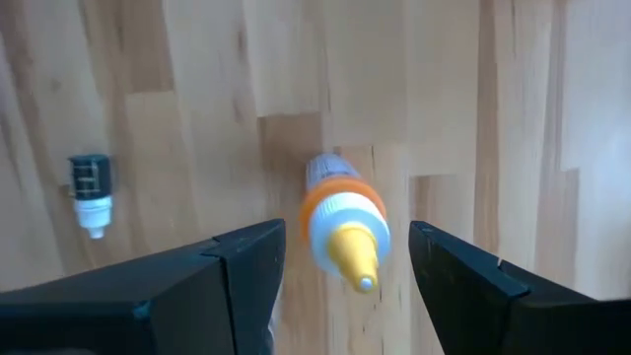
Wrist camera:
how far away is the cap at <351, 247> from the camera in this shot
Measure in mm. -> The cap at <351, 247> sits about 96 mm away.
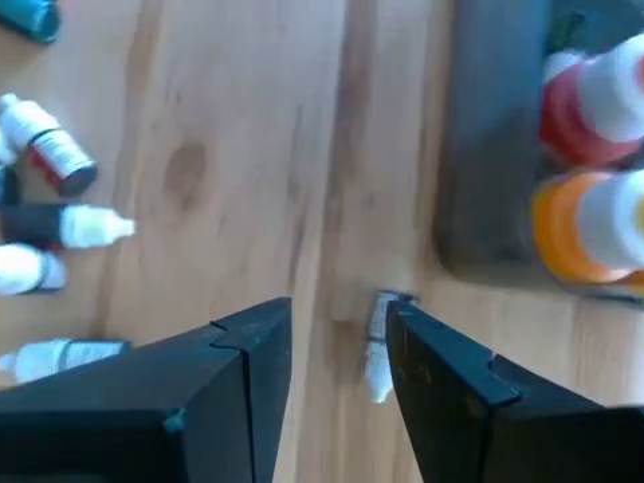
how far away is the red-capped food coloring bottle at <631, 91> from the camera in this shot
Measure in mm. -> The red-capped food coloring bottle at <631, 91> sits about 121 mm away.
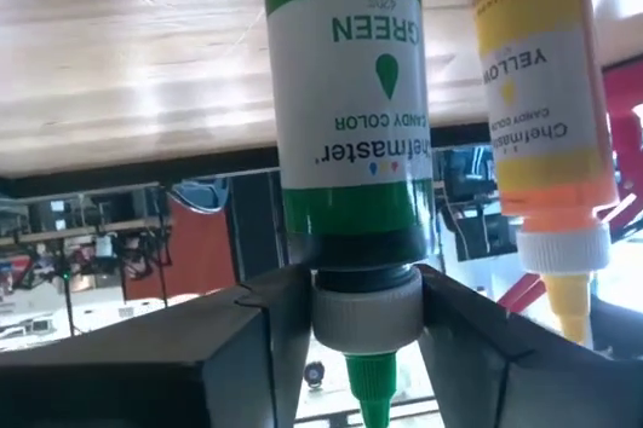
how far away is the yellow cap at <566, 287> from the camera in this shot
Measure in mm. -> The yellow cap at <566, 287> sits about 125 mm away.
